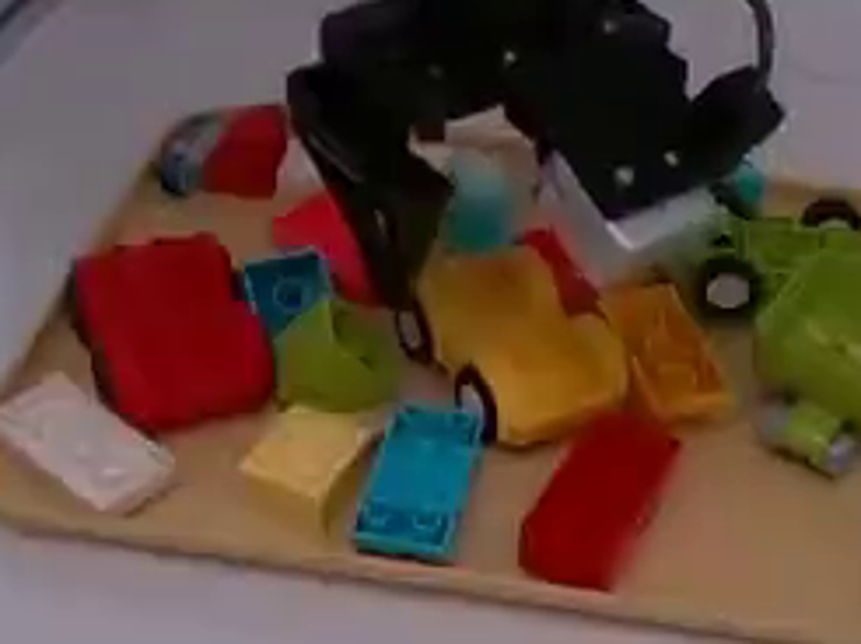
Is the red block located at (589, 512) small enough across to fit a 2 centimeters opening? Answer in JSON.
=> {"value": false}
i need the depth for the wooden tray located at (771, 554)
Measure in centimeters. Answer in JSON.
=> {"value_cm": 47.1}
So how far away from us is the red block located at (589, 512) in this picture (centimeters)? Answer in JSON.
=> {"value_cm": 44.9}
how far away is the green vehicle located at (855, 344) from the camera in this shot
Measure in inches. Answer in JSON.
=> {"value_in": 19.9}
